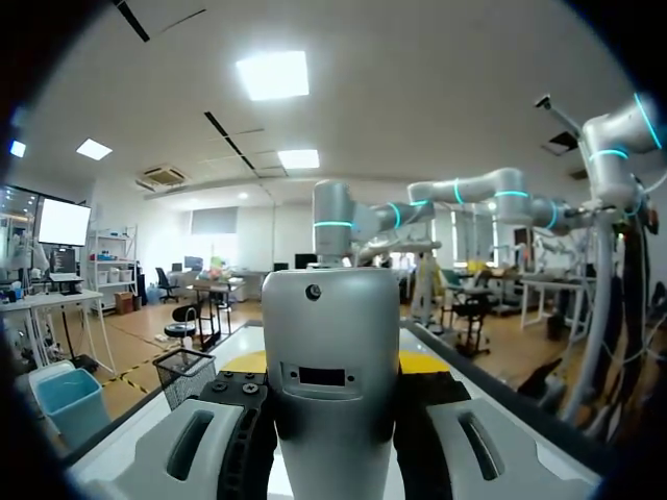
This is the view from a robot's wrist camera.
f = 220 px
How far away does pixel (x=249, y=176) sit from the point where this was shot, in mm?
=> 3821
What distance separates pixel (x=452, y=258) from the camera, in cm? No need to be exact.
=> 459
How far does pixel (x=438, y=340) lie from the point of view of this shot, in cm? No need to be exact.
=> 62
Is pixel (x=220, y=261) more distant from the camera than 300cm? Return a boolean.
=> false
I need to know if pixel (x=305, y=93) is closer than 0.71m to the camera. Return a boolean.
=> false
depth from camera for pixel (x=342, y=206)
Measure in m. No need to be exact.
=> 0.53
